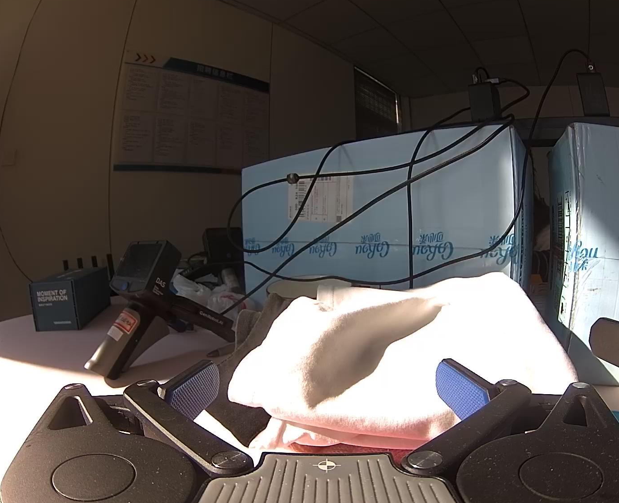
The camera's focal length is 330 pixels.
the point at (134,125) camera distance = 1677 mm
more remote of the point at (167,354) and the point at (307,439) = the point at (167,354)
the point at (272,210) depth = 561 mm
